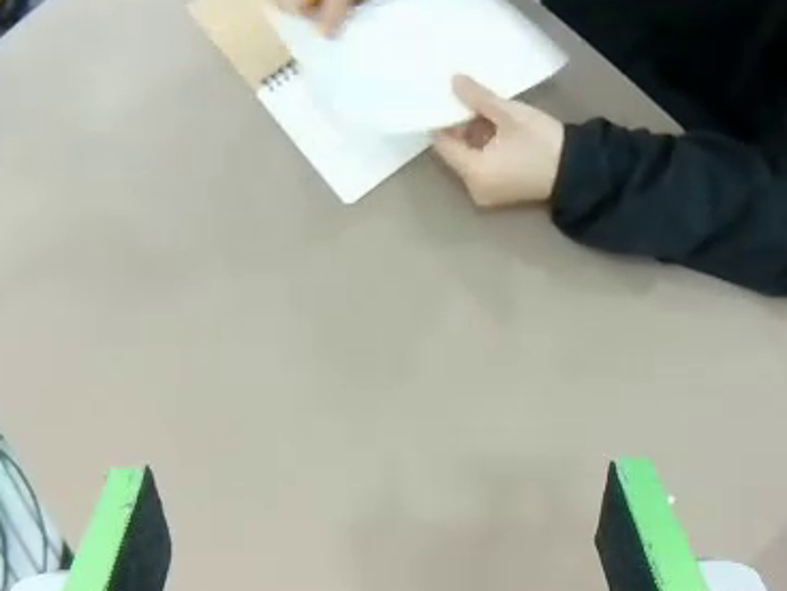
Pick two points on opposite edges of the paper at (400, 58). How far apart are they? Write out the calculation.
Real size ≈ 20.0 cm
Edges: (307, 80), (534, 28)
Apparent size = sqrt((534 - 307)^2 + (80 - 28)^2) = 233 px
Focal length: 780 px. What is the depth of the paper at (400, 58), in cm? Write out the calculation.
Depth = focal length * real size / apparent size = 780 * 20.0 / 233 = 67.0 cm
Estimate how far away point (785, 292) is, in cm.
54.7
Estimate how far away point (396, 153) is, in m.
0.62
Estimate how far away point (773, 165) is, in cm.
53.0
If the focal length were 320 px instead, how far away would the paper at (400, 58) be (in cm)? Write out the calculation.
Depth = focal length * real size / apparent size = 320 * 20.0 / 233 = 27.5 cm
